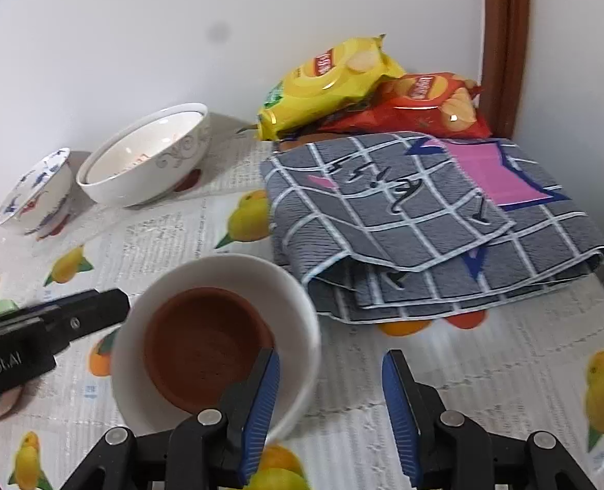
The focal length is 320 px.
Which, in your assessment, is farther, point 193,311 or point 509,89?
point 509,89

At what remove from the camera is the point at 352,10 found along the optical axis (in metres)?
0.358

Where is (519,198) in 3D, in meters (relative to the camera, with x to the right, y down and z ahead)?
(0.178, -0.044, 0.217)

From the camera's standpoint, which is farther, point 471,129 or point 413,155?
point 471,129

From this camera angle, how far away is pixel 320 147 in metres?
0.290

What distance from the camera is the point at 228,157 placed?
0.400 m

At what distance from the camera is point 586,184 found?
29.4 centimetres

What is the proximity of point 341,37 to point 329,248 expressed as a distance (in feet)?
1.239

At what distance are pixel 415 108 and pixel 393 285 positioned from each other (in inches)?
8.60

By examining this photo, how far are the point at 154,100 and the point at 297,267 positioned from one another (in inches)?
16.26

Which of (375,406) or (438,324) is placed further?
(438,324)

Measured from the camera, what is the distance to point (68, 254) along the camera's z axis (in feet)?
1.058

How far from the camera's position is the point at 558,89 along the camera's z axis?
296mm

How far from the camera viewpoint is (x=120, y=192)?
31.2 centimetres

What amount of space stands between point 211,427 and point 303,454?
0.379ft

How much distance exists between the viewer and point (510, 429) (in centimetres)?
13.5

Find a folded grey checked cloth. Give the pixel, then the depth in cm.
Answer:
(428, 216), 23.0 cm

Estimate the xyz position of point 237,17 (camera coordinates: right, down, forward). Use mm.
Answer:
(-97, -320, 354)
